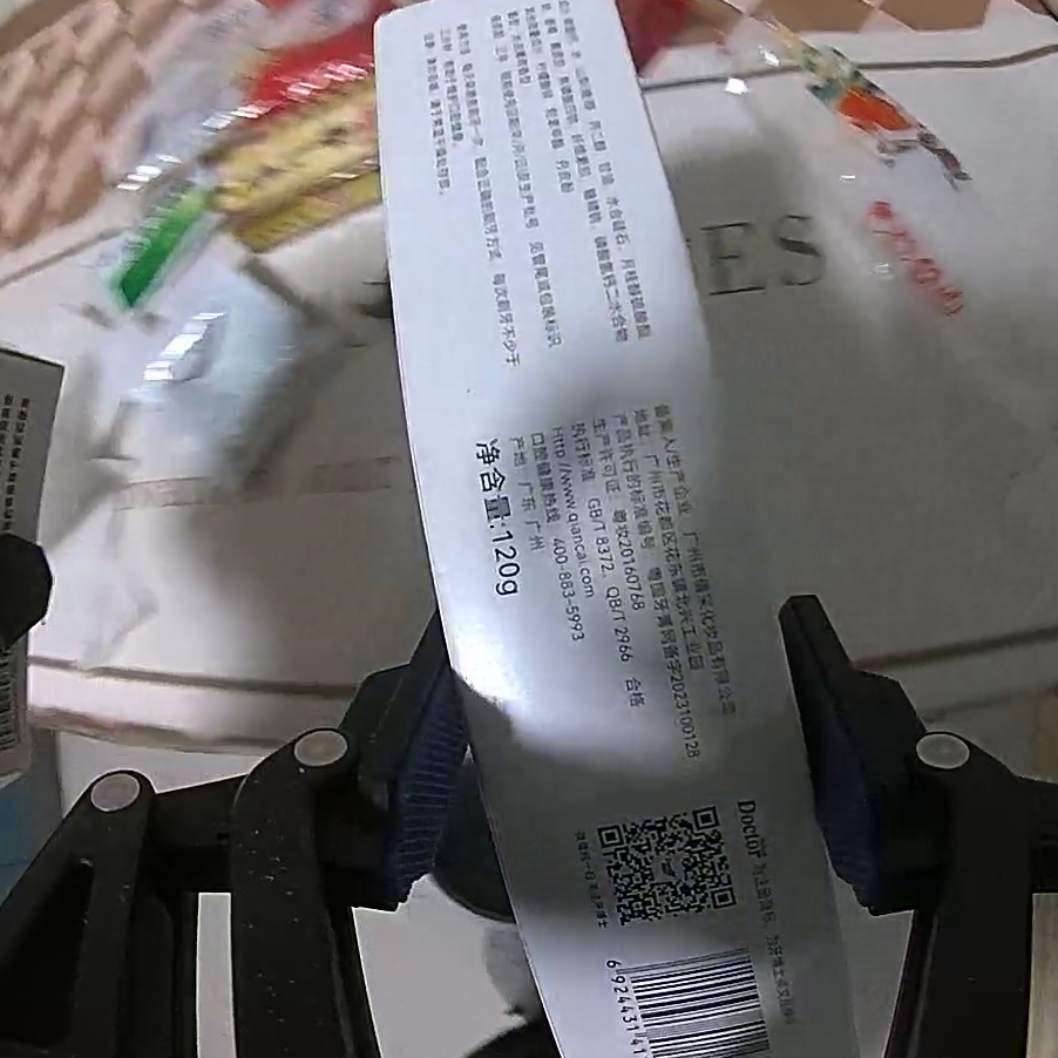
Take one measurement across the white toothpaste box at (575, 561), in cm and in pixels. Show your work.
Actual size ≈ 4.5 cm
Edges: (436, 594), (748, 521)
Size in pixels = √((748 − 436)² + (594 − 521)²) = 320 px
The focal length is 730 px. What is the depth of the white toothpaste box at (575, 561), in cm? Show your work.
Distance from the camera = focal length × actual size ÷ size in pixels = 730 × 4.5 ÷ 320 = 10.3 cm
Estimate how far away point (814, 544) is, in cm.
20.4
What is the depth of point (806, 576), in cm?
20.2
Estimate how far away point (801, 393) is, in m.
0.219
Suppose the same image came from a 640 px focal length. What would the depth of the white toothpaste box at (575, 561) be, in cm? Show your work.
Distance from the camera = focal length × actual size ÷ size in pixels = 640 × 4.5 ÷ 320 = 9.0 cm
